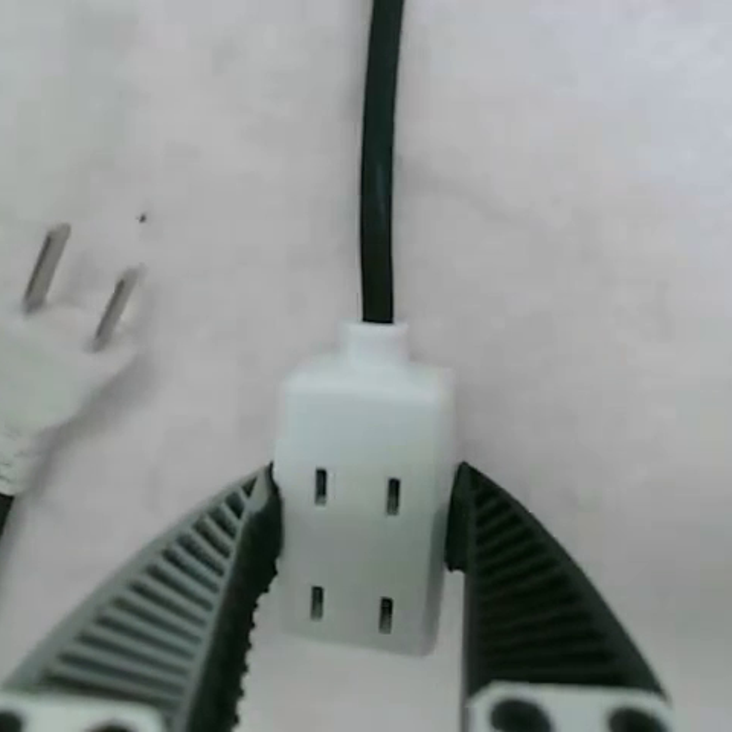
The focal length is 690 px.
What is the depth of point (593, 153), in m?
0.112
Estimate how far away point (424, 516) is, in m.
0.114
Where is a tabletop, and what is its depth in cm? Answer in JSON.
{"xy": [639, 229], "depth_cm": 11.6}
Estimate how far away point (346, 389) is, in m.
0.113
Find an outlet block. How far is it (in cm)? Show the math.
Pixel: (357, 459)
Opposite edges: (349, 642), (379, 325)
Size in pixels = √((379 − 349)² + (642 − 325)²) = 318 px
Real size ≈ 5.5 cm
Distance = focal length × real size / size in pixels = 690 × 5.5 / 318 = 11.9 cm
